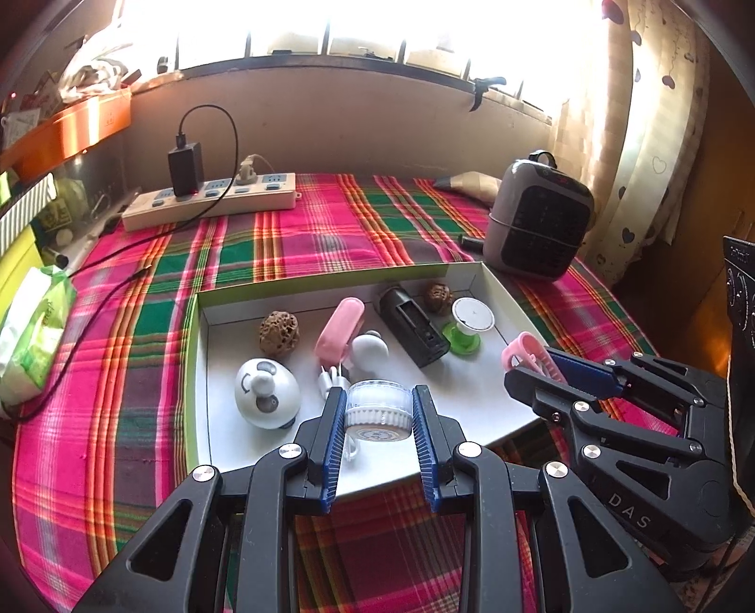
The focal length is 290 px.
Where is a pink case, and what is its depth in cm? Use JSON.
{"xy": [344, 324], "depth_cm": 19.0}
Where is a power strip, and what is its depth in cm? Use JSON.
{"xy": [271, 192], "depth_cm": 32.0}
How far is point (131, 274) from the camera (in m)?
0.22
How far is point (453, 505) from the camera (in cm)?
6.5
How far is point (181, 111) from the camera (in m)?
0.33
